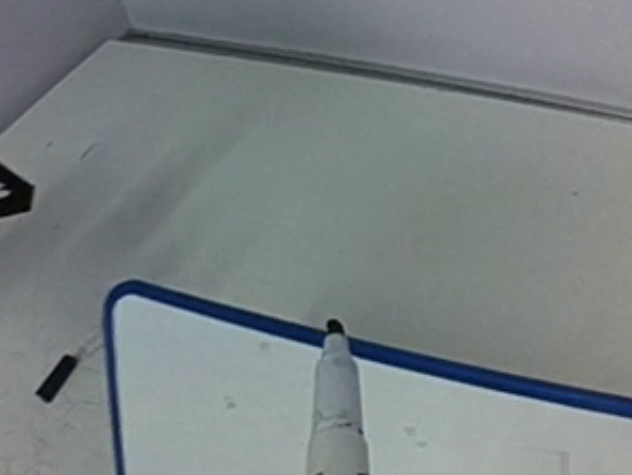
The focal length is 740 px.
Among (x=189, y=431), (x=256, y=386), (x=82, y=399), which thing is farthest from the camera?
(x=82, y=399)

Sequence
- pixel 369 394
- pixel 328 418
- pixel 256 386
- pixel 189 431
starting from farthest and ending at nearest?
pixel 189 431 → pixel 256 386 → pixel 369 394 → pixel 328 418

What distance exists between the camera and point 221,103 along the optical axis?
30.06 inches

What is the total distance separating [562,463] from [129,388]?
199 millimetres

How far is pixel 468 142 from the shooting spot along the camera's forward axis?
2.078 feet

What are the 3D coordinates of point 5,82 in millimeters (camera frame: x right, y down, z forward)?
(-388, -187, 849)

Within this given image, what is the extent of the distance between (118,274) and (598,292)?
1.269 ft

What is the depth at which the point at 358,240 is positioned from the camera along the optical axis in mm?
584

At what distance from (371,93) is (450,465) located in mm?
508

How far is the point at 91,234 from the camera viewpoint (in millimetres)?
662

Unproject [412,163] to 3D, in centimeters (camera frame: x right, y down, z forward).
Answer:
(8.3, -6.4, 63.3)

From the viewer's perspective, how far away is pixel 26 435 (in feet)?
1.70

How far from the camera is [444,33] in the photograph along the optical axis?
0.70 metres

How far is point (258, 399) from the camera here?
30.0 centimetres

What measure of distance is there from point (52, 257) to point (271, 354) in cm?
42.6

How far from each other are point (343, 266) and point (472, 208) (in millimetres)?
113

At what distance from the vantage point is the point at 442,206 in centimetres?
58.9

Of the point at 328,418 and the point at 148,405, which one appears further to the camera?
the point at 148,405

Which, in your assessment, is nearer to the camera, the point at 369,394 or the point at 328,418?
the point at 328,418

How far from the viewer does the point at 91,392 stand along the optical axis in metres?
0.53

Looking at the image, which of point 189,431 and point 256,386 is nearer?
point 256,386

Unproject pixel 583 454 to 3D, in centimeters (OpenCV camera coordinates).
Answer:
(9.1, 7.6, 23.5)
